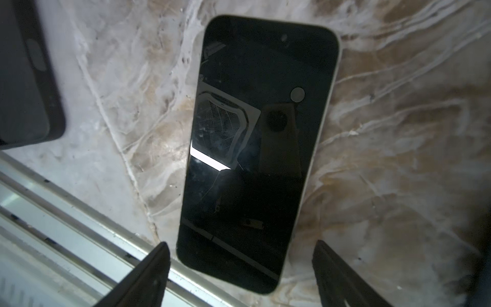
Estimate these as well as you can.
**Question:** Move the end effector until it points at the phone — how far in each direction, sideways and vertical? Round it. Reply in plain English.
**Answer:** Relative to where the gripper currently aims, the phone lies 1 centimeter right and 4 centimeters up.

**Question:** How far ahead of the fingertips is the phone, measured along the gripper's pointing direction? Round it. Reply in plain English.
**Answer:** Along the gripper's pointing direction, the phone lies ahead of the fingertips by 3 centimeters.

